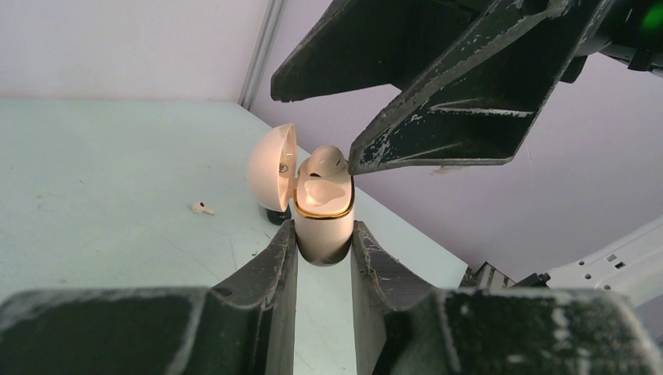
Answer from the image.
Relative to the camera, the beige earbud seen at column 324, row 160 sits at a depth of 134 mm.
In this image, the depth of the pale stemmed earbud seen at column 202, row 208 is roughly 474 mm.
The Euclidean distance from the beige charging case seen at column 322, row 226 to pixel column 266, row 166 measures 28 mm.
The distance between the lens and the beige charging case seen at column 322, row 226 is 116 mm.
In camera coordinates, pixel column 506, row 67 has a depth of 134 mm.
Between pixel column 125, row 273 and pixel column 381, row 119, the one that lies farther from the camera is pixel column 125, row 273.
